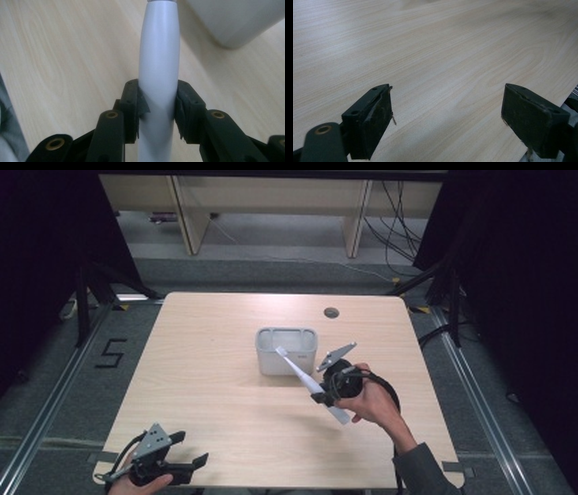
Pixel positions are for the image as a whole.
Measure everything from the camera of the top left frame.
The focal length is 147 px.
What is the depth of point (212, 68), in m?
0.20
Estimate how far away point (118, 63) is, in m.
0.20
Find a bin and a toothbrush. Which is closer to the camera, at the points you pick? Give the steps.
Bin: pixel (236, 20), depth ≈ 14.2 cm
Toothbrush: pixel (159, 77), depth ≈ 8.4 cm
Compare the depths: 8.4 < 14.2
Closer: toothbrush
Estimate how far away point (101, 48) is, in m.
0.21
